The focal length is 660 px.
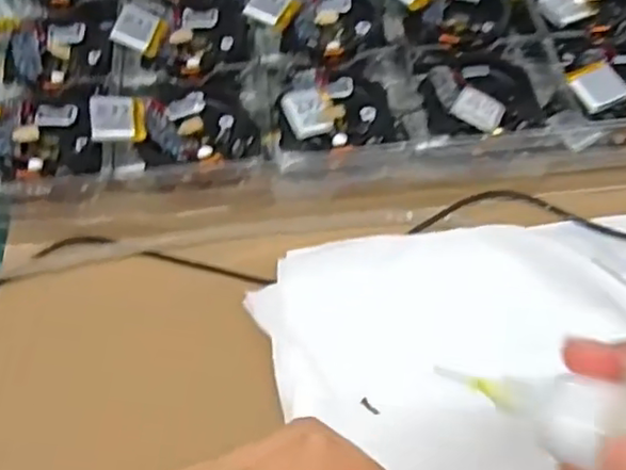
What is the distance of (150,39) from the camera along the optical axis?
0.328m

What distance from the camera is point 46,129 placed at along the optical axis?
12.25 inches

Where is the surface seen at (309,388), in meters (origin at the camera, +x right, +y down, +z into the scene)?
(-0.001, 0.062, 0.270)

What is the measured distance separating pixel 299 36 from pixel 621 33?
16.3 cm

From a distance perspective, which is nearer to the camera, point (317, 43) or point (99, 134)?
point (99, 134)

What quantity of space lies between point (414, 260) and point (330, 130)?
0.231 feet

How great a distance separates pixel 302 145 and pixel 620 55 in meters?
0.165

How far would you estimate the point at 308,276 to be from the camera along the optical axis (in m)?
0.296

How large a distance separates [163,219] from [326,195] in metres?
0.081

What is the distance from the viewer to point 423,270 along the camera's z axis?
0.299 meters

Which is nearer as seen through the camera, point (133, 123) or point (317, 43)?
point (133, 123)

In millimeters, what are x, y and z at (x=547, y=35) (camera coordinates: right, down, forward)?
(116, -99, 319)

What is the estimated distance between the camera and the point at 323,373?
0.903 feet

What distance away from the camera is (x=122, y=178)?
0.303 meters

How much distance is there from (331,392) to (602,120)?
0.174m

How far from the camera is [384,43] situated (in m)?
0.335

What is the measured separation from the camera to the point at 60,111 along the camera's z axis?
32.0cm

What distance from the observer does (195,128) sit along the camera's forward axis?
29.6 cm

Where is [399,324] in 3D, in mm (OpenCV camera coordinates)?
(38, 39, 290)
